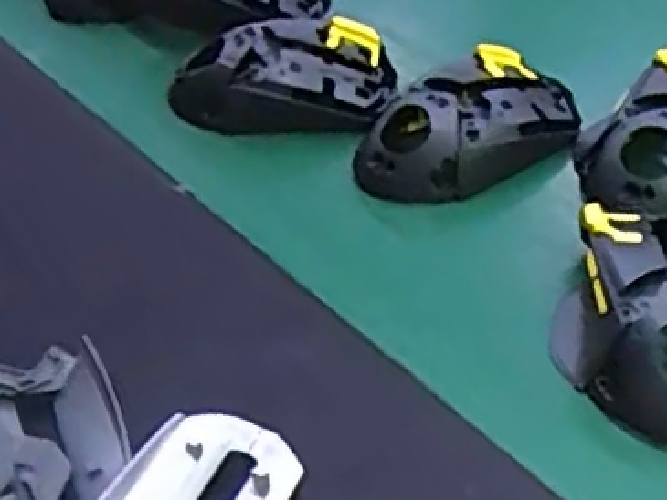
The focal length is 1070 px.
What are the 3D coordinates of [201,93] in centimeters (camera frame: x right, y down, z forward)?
(-6.9, -8.2, 55.7)

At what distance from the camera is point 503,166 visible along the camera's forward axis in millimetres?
518

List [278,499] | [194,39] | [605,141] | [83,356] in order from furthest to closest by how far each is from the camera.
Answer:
[194,39] → [605,141] → [83,356] → [278,499]

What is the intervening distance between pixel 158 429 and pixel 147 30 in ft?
1.027

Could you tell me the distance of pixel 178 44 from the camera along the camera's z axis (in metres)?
0.606

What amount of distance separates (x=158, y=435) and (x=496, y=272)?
17.6 centimetres

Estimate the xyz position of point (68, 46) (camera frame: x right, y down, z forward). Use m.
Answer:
(-0.156, -0.120, 0.625)

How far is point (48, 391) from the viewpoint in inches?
16.44

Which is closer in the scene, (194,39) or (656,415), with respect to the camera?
(656,415)

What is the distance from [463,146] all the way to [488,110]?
2.3cm

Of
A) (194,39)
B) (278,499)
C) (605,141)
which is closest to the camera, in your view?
(278,499)

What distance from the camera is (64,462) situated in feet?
1.250

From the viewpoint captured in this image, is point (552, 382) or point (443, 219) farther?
point (443, 219)

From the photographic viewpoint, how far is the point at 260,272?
455mm

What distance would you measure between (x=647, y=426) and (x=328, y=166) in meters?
0.206

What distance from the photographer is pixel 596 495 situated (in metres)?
0.413

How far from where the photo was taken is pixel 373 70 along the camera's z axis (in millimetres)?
563

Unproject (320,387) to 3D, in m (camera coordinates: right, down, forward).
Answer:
(-0.005, 0.052, 0.409)

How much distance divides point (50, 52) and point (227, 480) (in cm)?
33.6

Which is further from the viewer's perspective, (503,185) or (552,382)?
(503,185)

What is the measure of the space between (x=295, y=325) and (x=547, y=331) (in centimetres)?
10.9

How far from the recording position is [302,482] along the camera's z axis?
368mm

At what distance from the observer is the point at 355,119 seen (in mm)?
542
